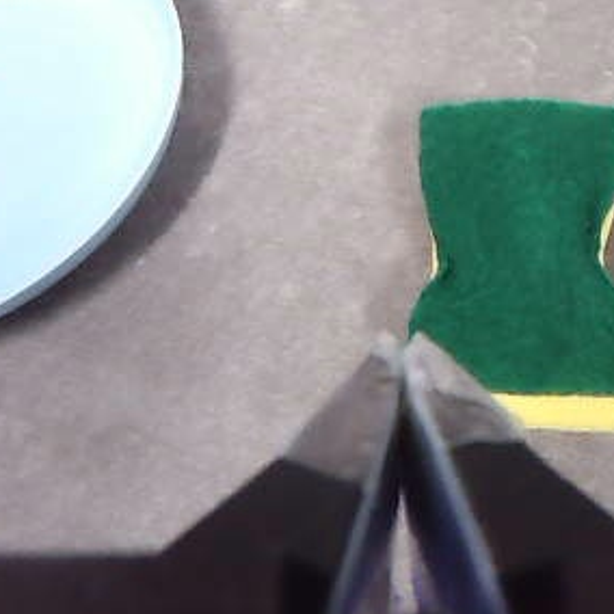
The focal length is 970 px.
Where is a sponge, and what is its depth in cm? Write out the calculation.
Pixel: (519, 301)
Endpoints: (525, 100), (525, 424)
Apparent span = 424 - 100 = 324 px
Real span ≈ 10.1 cm
Depth = focal length * real span / apparent span = 970 * 10.1 / 324 = 30.2 cm
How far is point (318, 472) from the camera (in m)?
0.09
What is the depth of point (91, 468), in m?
0.30
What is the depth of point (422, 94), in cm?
36.4
